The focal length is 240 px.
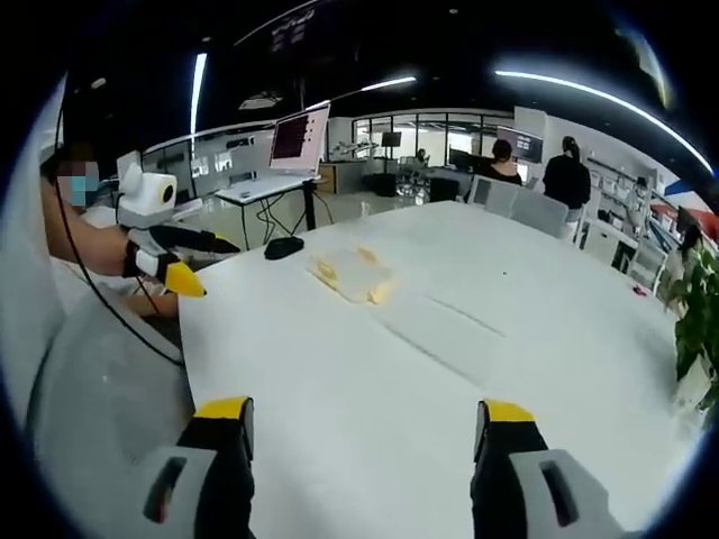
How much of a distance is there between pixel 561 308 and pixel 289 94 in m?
5.417

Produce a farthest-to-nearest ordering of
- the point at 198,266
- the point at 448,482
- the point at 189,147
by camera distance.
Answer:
1. the point at 189,147
2. the point at 198,266
3. the point at 448,482

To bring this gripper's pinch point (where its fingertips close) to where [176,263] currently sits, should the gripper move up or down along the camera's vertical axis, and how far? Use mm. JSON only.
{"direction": "up", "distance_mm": 81}

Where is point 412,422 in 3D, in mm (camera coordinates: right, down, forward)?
(51, 135, 204)

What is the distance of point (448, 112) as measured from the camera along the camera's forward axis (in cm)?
391.1

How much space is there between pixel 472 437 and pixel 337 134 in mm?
5794

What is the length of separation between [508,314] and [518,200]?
0.914 metres

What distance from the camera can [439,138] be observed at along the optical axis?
4.249 metres

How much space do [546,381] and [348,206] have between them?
383.4 centimetres

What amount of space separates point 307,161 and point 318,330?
0.566 metres

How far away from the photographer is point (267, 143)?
441.9 centimetres

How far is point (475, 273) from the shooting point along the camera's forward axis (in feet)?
1.489

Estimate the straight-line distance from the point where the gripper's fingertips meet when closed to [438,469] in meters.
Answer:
0.127

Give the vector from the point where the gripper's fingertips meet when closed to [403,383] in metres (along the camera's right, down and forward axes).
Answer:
(0.036, 0.052, 0.118)

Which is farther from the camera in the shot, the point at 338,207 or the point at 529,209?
the point at 338,207

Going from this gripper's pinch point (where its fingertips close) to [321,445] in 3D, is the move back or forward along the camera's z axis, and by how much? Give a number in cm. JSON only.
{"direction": "forward", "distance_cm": 5.7}

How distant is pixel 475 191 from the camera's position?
175.2 centimetres

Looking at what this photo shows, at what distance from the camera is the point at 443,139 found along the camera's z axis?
13.899 ft

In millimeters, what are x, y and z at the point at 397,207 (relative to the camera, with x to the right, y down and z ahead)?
(587, -1315, 3694)

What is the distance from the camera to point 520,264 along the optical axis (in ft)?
1.622

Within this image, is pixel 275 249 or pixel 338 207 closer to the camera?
pixel 275 249

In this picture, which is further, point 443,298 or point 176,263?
point 443,298

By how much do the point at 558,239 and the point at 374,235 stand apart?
775 mm

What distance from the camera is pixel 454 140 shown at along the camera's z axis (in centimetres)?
418.0

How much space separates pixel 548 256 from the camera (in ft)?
1.801

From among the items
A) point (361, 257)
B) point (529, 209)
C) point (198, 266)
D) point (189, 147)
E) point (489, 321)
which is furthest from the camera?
point (189, 147)

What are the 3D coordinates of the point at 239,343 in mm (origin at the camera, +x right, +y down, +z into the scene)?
(-170, 78, 295)
